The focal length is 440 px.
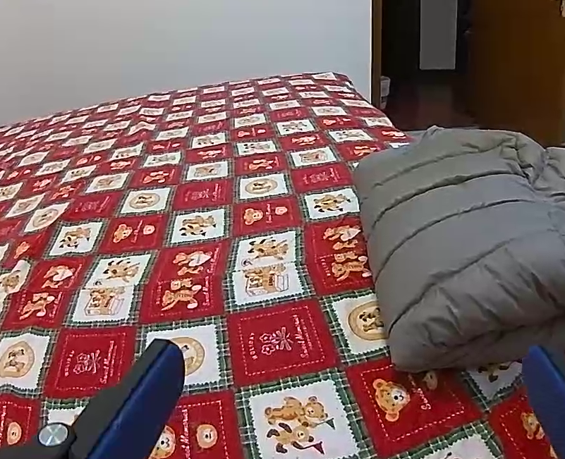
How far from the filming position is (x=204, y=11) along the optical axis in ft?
6.729

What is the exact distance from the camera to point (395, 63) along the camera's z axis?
358.7cm

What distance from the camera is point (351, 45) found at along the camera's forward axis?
2268 millimetres

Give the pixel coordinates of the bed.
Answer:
(80, 230)

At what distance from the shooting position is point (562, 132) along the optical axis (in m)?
1.988

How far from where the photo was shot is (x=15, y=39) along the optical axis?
188.1 centimetres

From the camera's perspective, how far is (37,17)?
73.24 inches
